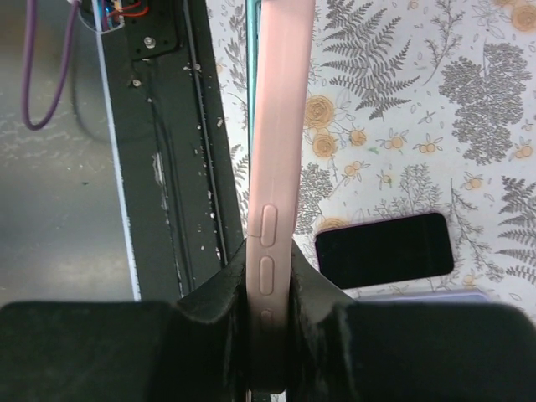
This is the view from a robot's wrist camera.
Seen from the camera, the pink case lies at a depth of 8 cm.
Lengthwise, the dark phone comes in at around 14 cm.
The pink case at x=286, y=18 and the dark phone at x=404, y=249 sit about 33 cm from each other.
